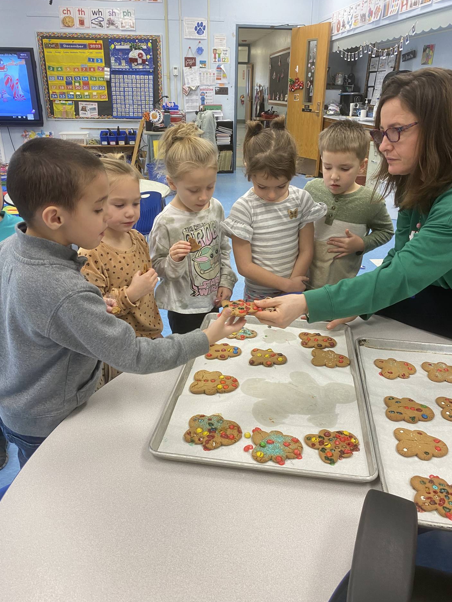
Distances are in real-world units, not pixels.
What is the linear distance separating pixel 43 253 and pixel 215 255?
3.04ft

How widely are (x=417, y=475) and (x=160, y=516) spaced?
19.6 inches

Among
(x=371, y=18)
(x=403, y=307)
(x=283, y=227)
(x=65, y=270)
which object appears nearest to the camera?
(x=65, y=270)

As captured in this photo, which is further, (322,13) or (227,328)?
(322,13)

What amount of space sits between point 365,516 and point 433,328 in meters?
0.89

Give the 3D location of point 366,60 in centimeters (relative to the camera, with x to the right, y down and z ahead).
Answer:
(209, -359, 640)

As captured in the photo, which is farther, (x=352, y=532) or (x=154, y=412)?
(x=154, y=412)

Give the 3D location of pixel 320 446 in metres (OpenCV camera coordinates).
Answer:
(0.20, 0.30, 0.89)

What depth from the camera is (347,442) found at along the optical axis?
2.96ft

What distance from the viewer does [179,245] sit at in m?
1.47

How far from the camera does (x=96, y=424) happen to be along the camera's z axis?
3.13 ft

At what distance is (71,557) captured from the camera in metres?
0.67

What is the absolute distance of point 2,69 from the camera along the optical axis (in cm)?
633

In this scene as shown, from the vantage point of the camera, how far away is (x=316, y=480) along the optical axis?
2.71 ft

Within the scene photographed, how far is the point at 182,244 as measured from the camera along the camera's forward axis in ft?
4.82

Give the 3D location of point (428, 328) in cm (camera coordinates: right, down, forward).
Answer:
(63, 8, 133)

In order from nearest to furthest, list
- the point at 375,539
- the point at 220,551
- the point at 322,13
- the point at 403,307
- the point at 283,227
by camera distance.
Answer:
the point at 375,539
the point at 220,551
the point at 403,307
the point at 283,227
the point at 322,13

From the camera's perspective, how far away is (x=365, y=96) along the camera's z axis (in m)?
6.46

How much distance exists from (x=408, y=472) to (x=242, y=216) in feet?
3.62

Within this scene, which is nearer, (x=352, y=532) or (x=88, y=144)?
(x=352, y=532)

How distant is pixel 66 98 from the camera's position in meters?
6.66

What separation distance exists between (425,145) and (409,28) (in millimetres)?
4553

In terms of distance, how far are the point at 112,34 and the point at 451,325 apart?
6.91m
